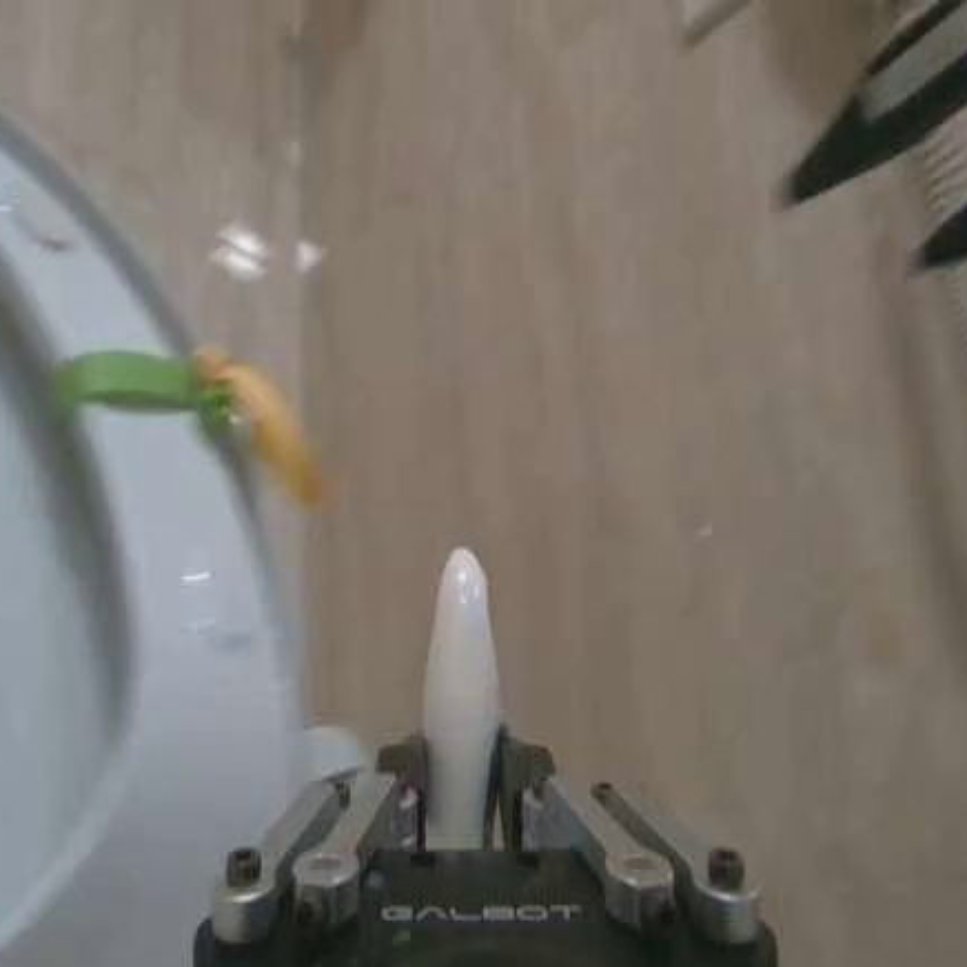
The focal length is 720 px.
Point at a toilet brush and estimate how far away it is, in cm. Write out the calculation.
Position in the image: (457, 668)
Edge pixels: (424, 698), (500, 698)
Size in the image = 500 - 424 = 76 px
Actual size ≈ 2.2 cm
Distance from the camera = focal length · actual size / size in the image = 720 · 2.2 / 76 = 20.8 cm
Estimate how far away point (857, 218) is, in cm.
50.8
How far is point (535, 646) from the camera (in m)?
0.647
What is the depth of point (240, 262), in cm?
91.8
